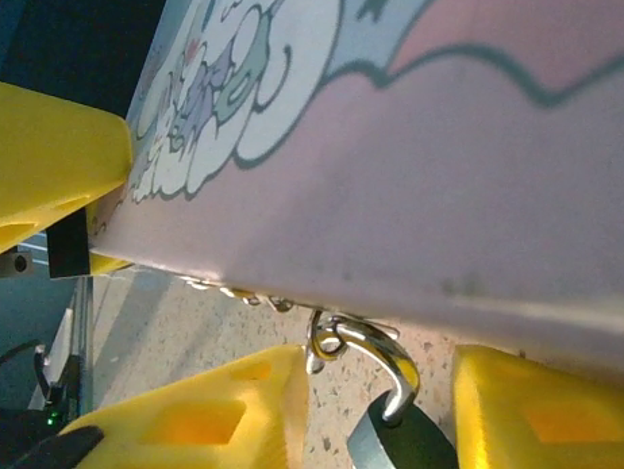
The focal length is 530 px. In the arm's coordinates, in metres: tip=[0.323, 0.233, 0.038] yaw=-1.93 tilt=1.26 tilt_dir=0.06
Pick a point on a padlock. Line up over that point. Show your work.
Padlock: at (396, 453)
Where the gripper would land: (392, 373)
Gap right in the image ≈ -0.006 m
Gap up in the image ≈ -0.013 m
Image right, in the arm's axes = (cos(yaw), sin(yaw)) = (cos(-1.93), sin(-1.93)) = (-0.352, -0.936)
Image up, in the arm's axes = (-sin(yaw), cos(yaw)) = (0.936, -0.352)
Move = gap right × image right + gap up × image up = -0.006 × (-0.352, -0.936) + (-0.013) × (0.936, -0.352) = (-0.010, 0.010) m
Goal = tip + move = (0.323, 0.233) + (-0.010, 0.010) = (0.313, 0.243) m
Length of the move = √((-0.010)² + 0.010²) = 0.014 m
Lined up to begin with (within 0.02 m)? 0.014 < 0.02, so yes
